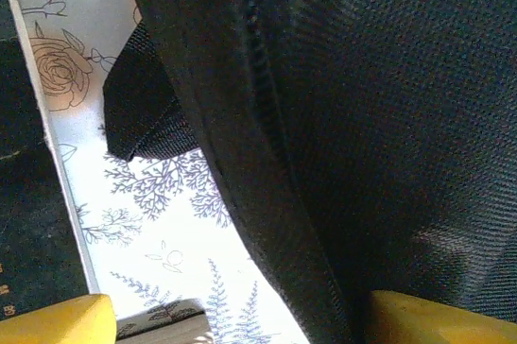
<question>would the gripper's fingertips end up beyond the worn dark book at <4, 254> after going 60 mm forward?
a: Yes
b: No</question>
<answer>a</answer>
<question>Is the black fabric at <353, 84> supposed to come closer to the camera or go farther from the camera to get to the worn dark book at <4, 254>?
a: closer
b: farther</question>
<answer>b</answer>
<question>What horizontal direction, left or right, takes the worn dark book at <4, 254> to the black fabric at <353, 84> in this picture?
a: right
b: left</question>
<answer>a</answer>
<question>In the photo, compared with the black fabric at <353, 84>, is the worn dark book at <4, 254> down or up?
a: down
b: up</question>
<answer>a</answer>
